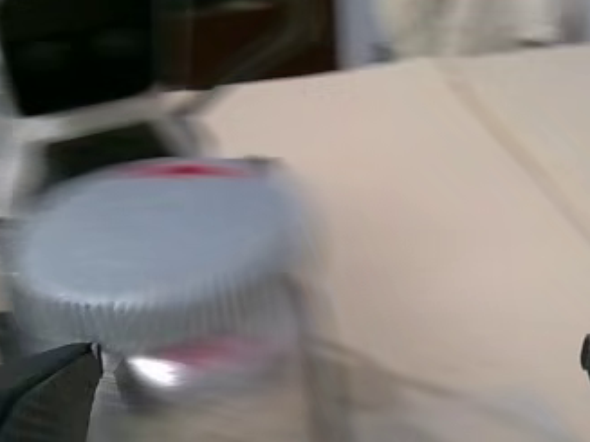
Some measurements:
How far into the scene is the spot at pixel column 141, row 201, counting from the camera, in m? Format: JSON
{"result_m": 0.125}

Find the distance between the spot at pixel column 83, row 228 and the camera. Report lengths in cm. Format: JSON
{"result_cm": 11.9}

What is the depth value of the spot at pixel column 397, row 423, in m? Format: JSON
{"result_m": 0.314}

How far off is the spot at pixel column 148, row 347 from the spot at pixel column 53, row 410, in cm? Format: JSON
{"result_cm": 2.5}

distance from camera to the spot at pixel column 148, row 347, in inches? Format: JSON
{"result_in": 4.1}

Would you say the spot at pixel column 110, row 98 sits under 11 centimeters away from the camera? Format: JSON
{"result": false}

